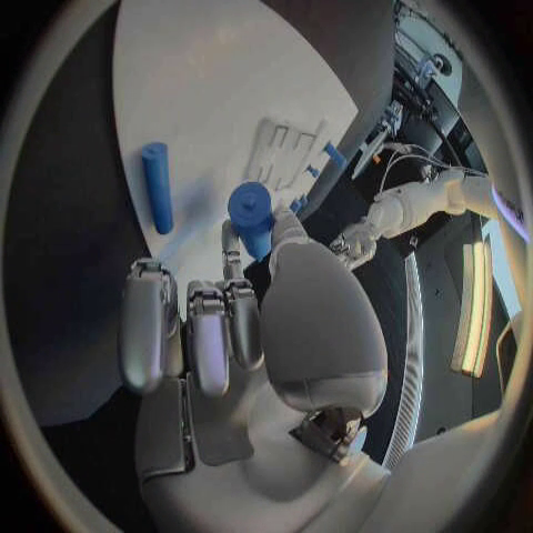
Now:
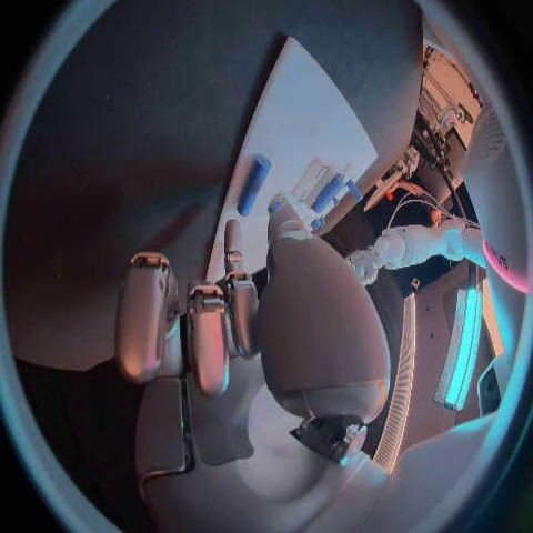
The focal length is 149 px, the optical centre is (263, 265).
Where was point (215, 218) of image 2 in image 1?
[140, 244]
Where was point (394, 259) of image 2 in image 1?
[392, 225]
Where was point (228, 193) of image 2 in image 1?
[137, 212]
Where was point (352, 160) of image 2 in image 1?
[325, 117]
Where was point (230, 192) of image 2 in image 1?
[138, 210]
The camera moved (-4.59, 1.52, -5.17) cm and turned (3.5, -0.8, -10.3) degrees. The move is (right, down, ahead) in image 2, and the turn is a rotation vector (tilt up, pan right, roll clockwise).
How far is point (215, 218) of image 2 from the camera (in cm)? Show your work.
Same point in image 1: (140, 244)
Lens distortion: too large to triangulate
Depth ≈ 15.3 cm
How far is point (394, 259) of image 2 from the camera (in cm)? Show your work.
Same point in image 1: (392, 225)
Lens distortion: too large to triangulate
Depth ≈ 38.3 cm
